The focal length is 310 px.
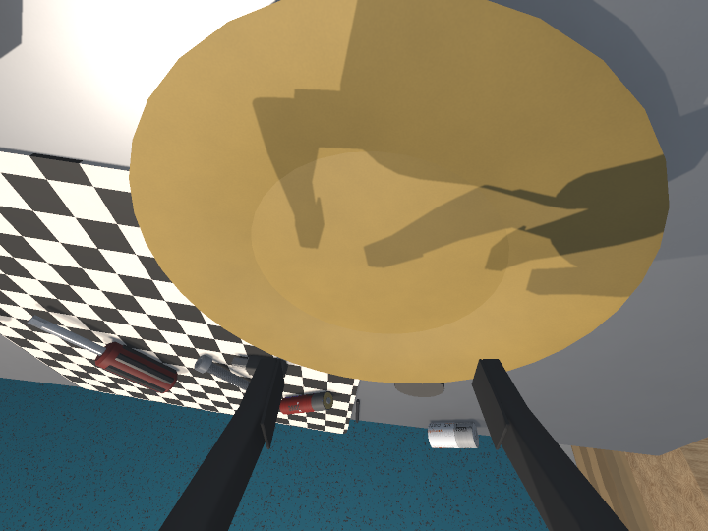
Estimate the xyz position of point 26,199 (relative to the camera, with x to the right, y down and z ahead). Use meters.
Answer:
(-0.189, -0.038, 0.180)

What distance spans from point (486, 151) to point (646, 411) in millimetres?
313

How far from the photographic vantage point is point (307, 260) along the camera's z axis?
17.9 centimetres

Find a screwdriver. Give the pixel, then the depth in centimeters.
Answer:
[118,359], 30.2 centimeters

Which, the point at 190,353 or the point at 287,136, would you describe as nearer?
the point at 287,136

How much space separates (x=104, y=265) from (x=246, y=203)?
0.464ft

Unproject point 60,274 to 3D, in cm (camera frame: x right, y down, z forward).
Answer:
(-22.1, 0.7, 23.6)

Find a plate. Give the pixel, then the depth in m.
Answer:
(398, 186), 0.136 m

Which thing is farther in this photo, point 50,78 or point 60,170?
point 60,170

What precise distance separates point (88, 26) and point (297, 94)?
0.083 meters

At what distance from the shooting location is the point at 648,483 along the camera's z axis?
1042mm

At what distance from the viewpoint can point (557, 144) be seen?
105 mm

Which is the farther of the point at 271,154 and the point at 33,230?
the point at 33,230

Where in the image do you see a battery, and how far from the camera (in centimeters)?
[307,403], 33.4 centimeters

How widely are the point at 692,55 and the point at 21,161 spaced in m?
0.282

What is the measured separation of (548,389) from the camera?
0.888 ft

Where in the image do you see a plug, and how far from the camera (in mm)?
(252, 364), 287 mm

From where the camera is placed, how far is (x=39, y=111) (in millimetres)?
141

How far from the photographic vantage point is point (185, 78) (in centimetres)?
10.1

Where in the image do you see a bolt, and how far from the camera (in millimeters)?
(220, 372), 313 millimeters

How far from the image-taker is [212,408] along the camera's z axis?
17.57 inches

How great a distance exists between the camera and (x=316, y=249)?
17.2 centimetres
